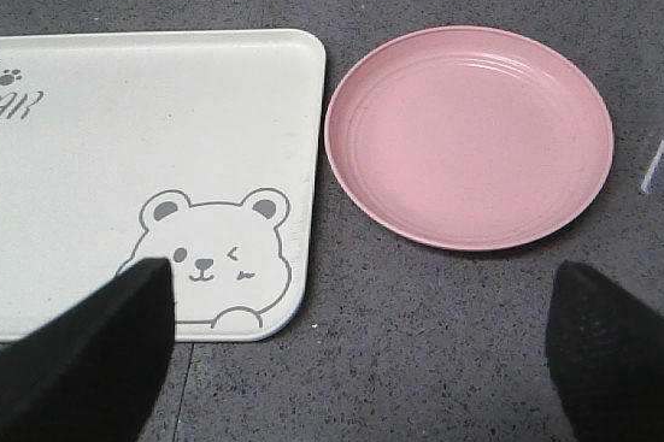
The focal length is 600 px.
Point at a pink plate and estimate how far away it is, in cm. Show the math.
Location: (470, 136)
Endpoints: (325, 138), (612, 138)
Apparent size = 612 - 325 = 287 px
True size ≈ 19.6 cm
Distance = focal length × true size / apparent size = 600 × 19.6 / 287 = 41.0 cm
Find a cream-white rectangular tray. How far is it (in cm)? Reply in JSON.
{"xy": [133, 146], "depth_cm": 45.9}
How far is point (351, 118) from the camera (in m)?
0.45
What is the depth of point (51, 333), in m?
0.09
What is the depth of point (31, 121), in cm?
48.0
